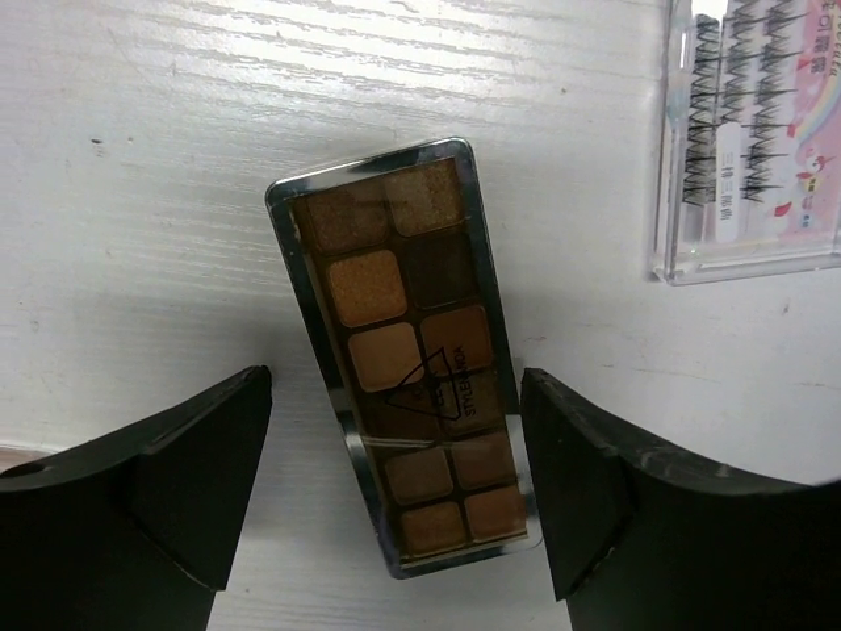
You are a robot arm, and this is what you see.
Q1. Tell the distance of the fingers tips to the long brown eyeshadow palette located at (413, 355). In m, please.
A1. Approx. 0.009 metres

